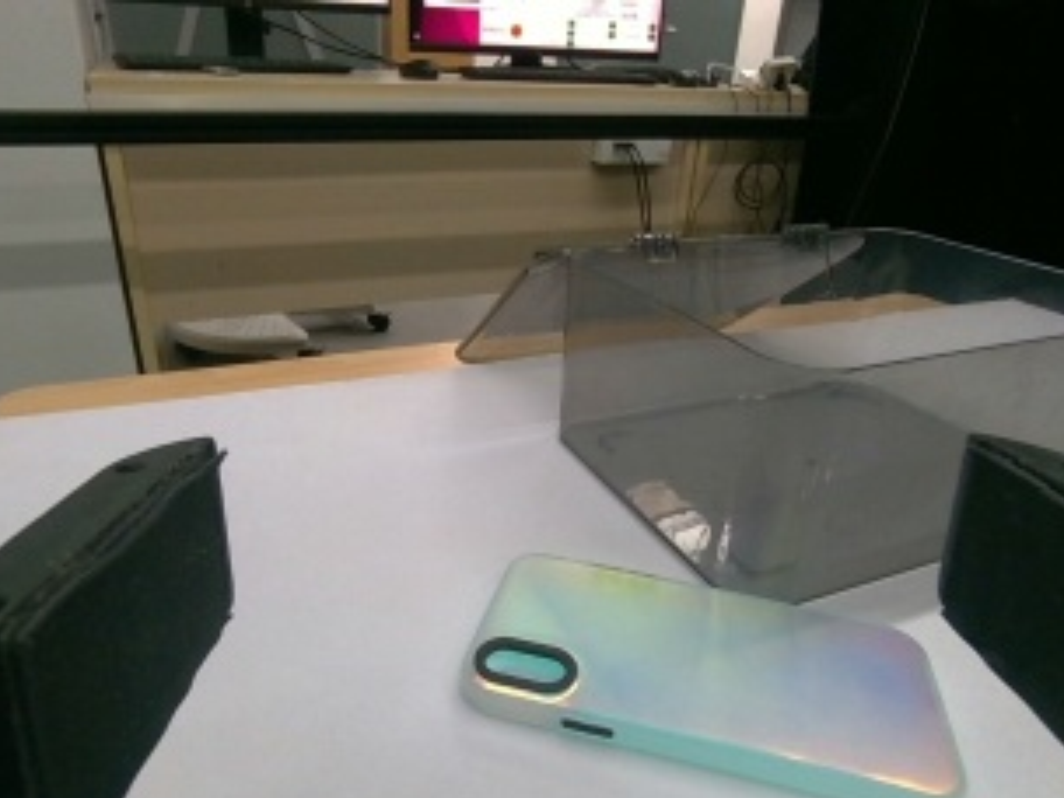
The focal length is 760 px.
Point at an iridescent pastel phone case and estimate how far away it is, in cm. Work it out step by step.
Position in the image: (775, 691)
Endpoints: (483, 620), (948, 735)
Apparent size = sqrt((948 - 483)**2 + (735 - 620)**2) = 479 px
Real size ~ 14.7 cm
Distance = focal length * real size / apparent size = 760 * 14.7 / 479 = 23.3 cm
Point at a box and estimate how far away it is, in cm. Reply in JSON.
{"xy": [904, 369], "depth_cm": 24.9}
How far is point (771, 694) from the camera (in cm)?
23.9
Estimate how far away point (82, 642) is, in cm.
6.2
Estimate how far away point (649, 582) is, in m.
0.287
